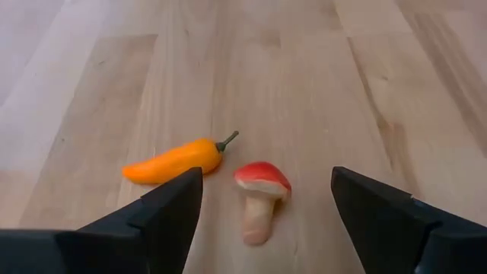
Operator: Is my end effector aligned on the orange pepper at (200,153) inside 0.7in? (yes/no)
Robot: no
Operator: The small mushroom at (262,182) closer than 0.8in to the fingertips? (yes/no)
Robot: yes
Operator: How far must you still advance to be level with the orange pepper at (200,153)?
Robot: About 1.4cm.
